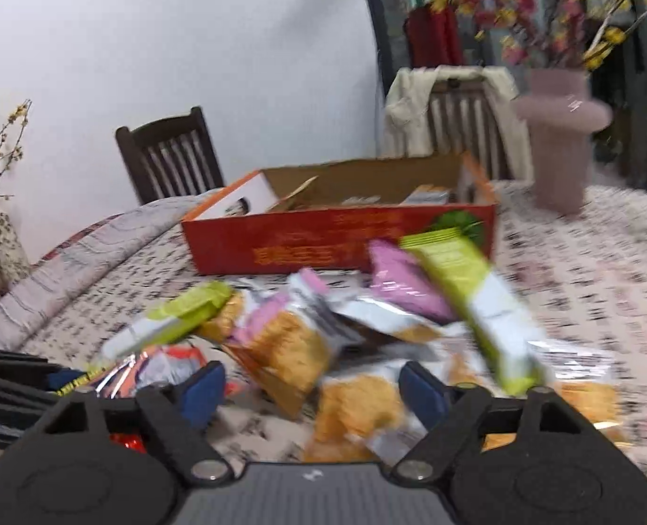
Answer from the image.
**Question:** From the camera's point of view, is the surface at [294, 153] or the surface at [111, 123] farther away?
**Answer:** Between the surface at [111, 123] and the surface at [294, 153], the one lying at greater depth is the surface at [294, 153].

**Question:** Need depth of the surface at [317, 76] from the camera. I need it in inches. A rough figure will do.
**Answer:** The camera is separated from the surface at [317, 76] by 64 in.

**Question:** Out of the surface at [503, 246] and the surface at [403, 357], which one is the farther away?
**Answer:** Of the surface at [503, 246] and the surface at [403, 357], the camera is farther from the surface at [503, 246].

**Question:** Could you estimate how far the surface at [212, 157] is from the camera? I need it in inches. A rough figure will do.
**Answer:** Seen from the camera, the surface at [212, 157] lies at a depth of 46 in.

